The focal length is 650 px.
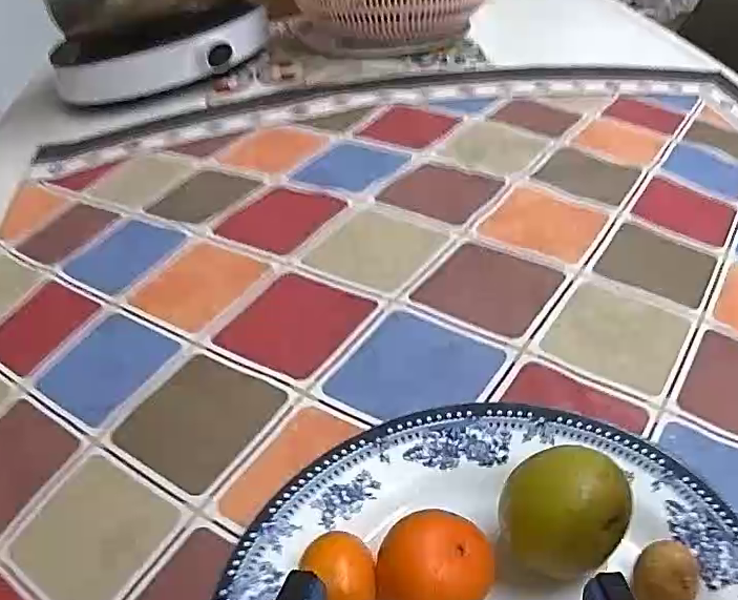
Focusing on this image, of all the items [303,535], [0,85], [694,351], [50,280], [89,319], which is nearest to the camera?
[303,535]

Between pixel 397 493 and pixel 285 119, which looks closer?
pixel 397 493

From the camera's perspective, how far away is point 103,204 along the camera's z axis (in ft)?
1.549

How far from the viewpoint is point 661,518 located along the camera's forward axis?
0.748 ft

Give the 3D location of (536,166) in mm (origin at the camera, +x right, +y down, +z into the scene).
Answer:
(120, -101, 460)

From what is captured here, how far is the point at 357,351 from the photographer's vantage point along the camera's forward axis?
325mm

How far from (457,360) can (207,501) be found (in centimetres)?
13.7

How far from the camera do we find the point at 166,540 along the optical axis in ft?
0.826

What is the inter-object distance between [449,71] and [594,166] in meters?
0.223

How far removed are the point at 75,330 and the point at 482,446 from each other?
0.251m

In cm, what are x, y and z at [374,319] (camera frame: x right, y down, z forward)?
(0.3, 1.1, 34.3)

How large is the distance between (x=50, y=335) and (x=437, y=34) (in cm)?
48.0

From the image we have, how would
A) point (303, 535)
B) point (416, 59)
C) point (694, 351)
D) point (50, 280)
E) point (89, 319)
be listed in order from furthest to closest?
point (416, 59) → point (50, 280) → point (89, 319) → point (694, 351) → point (303, 535)

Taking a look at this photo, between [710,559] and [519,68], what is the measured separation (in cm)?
53.6

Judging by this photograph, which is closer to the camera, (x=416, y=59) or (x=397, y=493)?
(x=397, y=493)

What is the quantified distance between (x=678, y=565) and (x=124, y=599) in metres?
0.218

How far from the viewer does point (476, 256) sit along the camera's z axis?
379mm

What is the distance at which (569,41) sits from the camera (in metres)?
0.704

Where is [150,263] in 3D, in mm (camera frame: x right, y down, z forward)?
(-142, -28, 404)

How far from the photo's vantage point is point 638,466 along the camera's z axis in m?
0.245

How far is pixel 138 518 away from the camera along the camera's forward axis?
26.1 centimetres

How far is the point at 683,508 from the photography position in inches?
8.97

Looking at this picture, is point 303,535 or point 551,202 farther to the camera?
point 551,202
